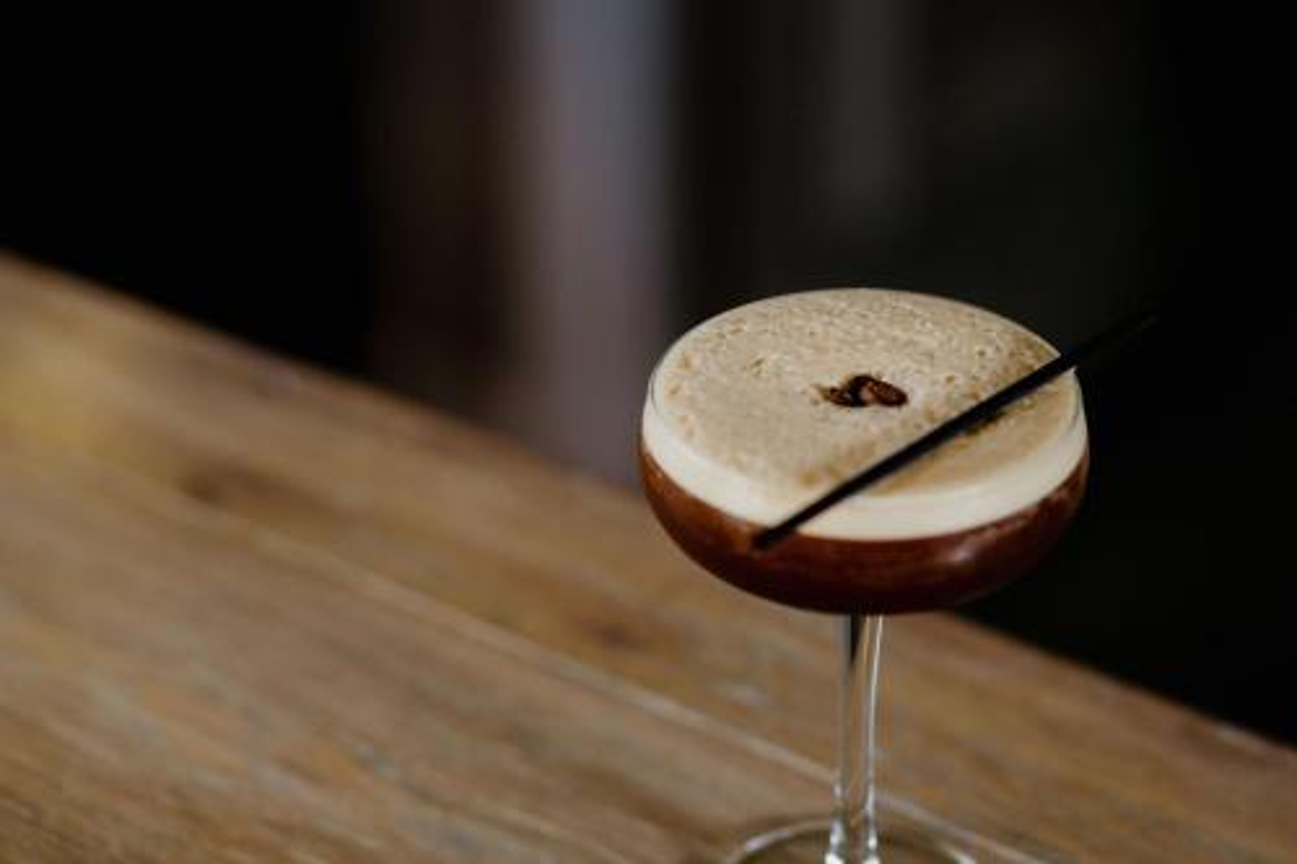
pixel column 356, row 722 depth (mm) = 679
the black straw depth (mm) = 549
the coupe glass depth (mm) = 621
the drink at pixel column 883, row 538 depth (mm) = 550
